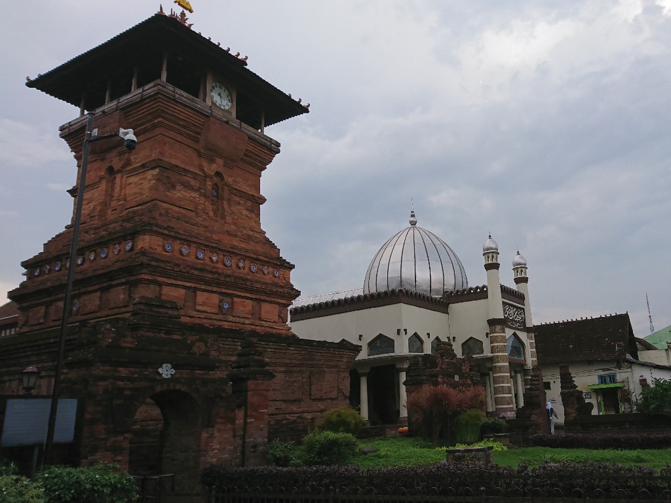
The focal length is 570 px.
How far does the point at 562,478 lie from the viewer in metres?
8.16

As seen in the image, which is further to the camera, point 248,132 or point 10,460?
point 248,132

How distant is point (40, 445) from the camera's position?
32.2ft

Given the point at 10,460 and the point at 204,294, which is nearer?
the point at 10,460

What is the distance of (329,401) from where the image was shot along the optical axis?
67.3 feet

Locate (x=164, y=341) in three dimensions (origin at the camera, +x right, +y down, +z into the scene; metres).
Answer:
(-3.65, 1.93, 12.21)

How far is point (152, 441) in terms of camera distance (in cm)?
1355

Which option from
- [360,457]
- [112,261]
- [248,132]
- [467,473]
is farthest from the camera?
[248,132]

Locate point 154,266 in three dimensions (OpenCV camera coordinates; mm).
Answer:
(-5361, 456, 16875)

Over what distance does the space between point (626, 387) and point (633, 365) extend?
1.85 m

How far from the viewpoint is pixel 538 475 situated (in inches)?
322

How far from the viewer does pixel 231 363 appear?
14.1 m

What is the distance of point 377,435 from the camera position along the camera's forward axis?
813 inches

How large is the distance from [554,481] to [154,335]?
988 centimetres

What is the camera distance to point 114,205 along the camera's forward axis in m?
19.6

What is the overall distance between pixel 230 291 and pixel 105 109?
316 inches

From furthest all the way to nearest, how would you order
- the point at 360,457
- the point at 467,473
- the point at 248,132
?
the point at 248,132
the point at 360,457
the point at 467,473

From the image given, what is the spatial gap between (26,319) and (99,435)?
1175cm

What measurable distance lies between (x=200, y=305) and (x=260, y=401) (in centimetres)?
587

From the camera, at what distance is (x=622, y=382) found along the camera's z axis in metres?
35.7

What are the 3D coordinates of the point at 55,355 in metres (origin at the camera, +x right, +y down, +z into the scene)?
(-7.20, 2.69, 14.66)

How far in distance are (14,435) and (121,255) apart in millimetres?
8806
